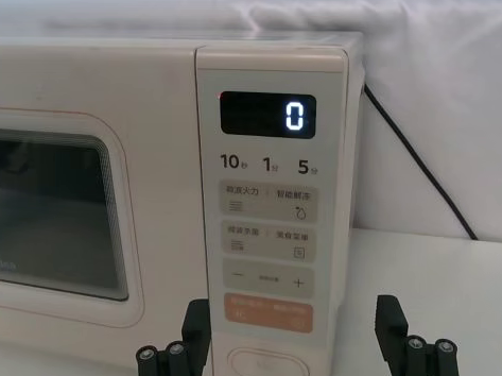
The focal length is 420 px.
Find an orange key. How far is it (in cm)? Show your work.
Position in the image: (269, 317)
Edges: (224, 305), (312, 319)
Size in pixels = √((312 − 224)² + (319 − 305)²) = 89 px
True size ≈ 5.8 cm
Depth = focal length × true size / size in pixels = 420 × 5.8 / 89 = 27.4 cm
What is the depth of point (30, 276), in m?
0.316
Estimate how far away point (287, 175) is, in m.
0.233
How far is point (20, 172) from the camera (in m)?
0.282
